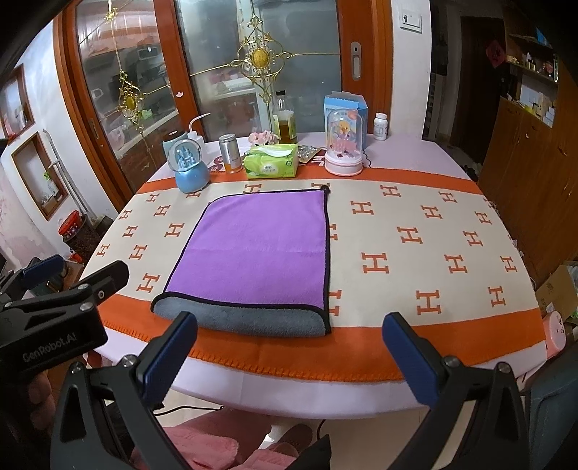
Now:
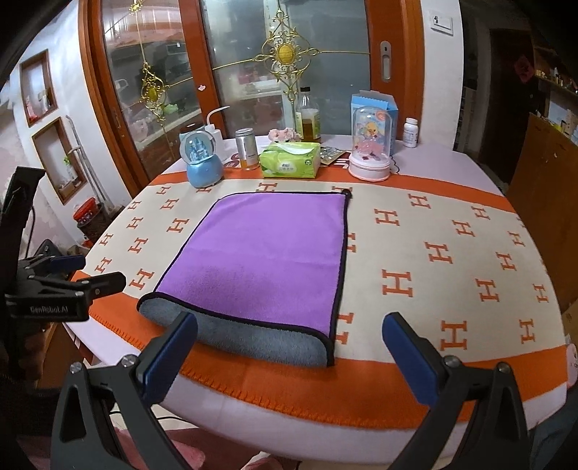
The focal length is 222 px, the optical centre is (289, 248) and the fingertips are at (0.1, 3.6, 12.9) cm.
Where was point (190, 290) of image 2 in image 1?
[199, 286]
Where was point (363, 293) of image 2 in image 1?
[347, 273]
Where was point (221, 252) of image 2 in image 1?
[221, 250]
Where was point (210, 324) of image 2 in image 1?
[222, 313]
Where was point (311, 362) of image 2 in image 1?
[312, 332]
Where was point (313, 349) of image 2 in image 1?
[313, 322]
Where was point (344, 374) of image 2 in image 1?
[341, 339]
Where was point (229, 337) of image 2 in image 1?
[241, 321]
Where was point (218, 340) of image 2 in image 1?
[231, 325]
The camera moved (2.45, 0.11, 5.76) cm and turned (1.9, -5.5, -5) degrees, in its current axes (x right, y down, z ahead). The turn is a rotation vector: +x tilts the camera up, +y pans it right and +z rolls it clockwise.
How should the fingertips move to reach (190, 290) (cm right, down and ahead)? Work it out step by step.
Same point in image 1: (199, 286)
Lens distortion: small
Without the rotation = (199, 286) rotated by (-1.9, 5.5, 5) degrees = (219, 285)
Shift in x = 219 - 190 = 29 px
Pixels from centre = 219 - 289 = -70 px
Depth = (focal length · move right - pixels from centre · move ahead) / shift = (222 · 2.45 - (-70) · 5.76) / 29 = (543.9 - (-403.2)) / 29 = 947.1 / 29 = 32.7 cm
Right of the camera ≈ -16.0 cm
Down from the camera ≈ 6.7 cm
From the fingertips = (right, down, depth) - fingertips = (-16.0, 6.7, 32.7) - (0.1, 3.6, 12.9) = (-16.1, 3.1, 19.8) cm
Between the fingers? no
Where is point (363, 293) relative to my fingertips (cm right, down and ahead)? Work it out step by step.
Same point in image 1: (347, 273)
Lens distortion: small
Without the rotation = (347, 273) rotated by (-1.9, 5.5, 5) degrees = (368, 287)
Shift in y = 287 - 293 = -6 px, too small to triangulate
Depth ≈ 29.2 cm
Right of the camera ≈ 10.2 cm
Down from the camera ≈ 6.2 cm
From the fingertips = (right, down, depth) - fingertips = (10.2, 6.2, 29.2) - (0.1, 3.6, 12.9) = (10.1, 2.6, 16.3) cm
Between the fingers? no
